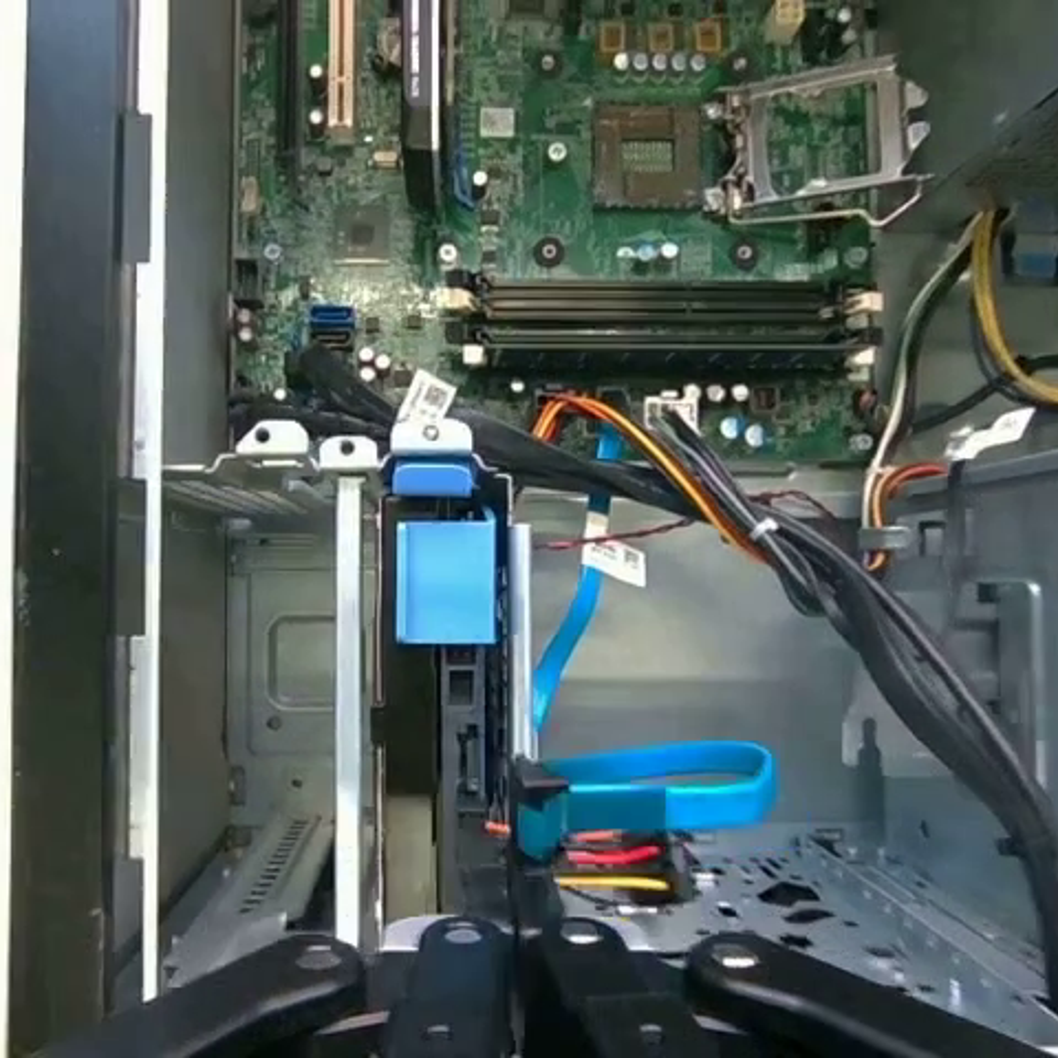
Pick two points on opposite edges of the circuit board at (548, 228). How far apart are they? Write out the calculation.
True span ≈ 24.2 cm
Edges: (238, 225), (868, 233)
Apparent span = √((868 - 238)² + (233 - 225)²) = 630 px
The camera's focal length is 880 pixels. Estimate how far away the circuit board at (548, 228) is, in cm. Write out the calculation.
Distance = focal length × true span / apparent span = 880 × 24.2 / 630 = 33.8 cm
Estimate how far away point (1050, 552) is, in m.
0.237
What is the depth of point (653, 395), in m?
0.326
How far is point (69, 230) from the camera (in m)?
0.173
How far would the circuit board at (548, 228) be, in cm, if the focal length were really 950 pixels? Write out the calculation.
Distance = focal length × true span / apparent span = 950 × 24.2 / 630 = 36.5 cm
